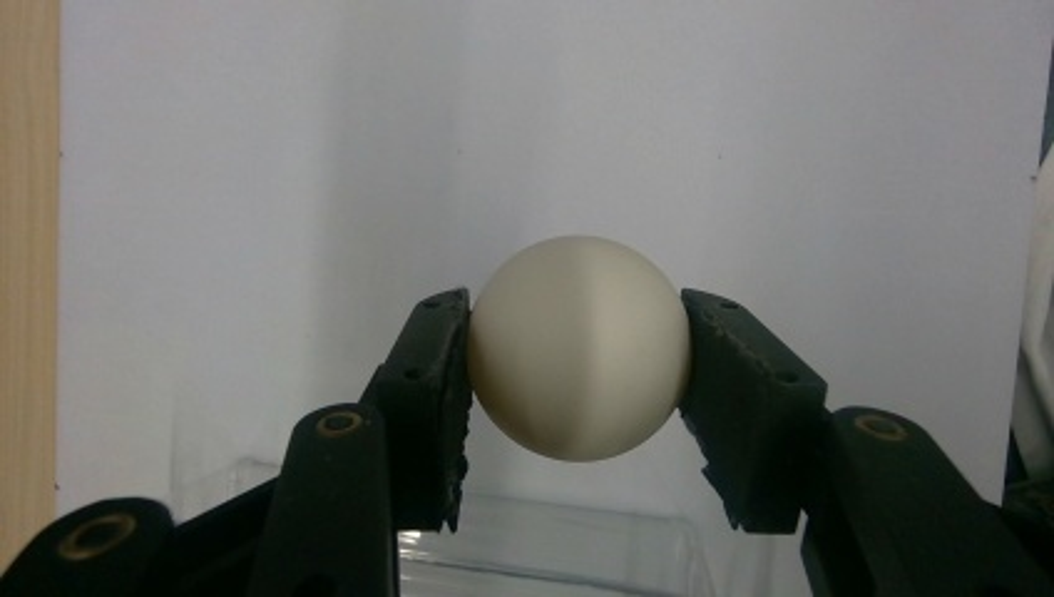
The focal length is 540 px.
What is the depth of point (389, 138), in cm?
28.6
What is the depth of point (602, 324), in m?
0.076
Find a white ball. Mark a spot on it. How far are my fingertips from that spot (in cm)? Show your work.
Where the fingertips would meet: pixel (573, 334), depth ≈ 11.4 cm
White ball: pixel (580, 342), depth ≈ 7.5 cm
Forward = object depth - fingertip depth = 7.5 - 11.4 = -3.9 cm
Right of the fingertips ≈ -0.2 cm
Down from the fingertips ≈ -0.1 cm
Straight-line distance = √(forward² + right² + down²) = √((-3.9)² + (-0.2)² + (-0.1)²) = 3.9 cm
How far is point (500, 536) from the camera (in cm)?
28.4
